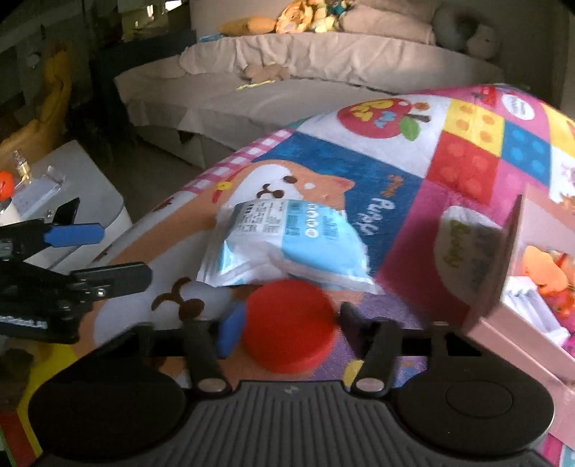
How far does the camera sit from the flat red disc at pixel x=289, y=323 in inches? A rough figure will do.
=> 6 inches
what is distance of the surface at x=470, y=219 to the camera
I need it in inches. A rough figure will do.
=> 10 inches
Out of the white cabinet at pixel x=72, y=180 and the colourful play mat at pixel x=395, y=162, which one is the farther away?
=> The white cabinet
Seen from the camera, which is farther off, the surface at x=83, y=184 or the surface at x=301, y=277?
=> The surface at x=83, y=184
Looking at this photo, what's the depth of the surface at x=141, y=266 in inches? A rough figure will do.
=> 5 inches
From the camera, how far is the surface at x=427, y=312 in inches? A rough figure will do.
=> 7 inches
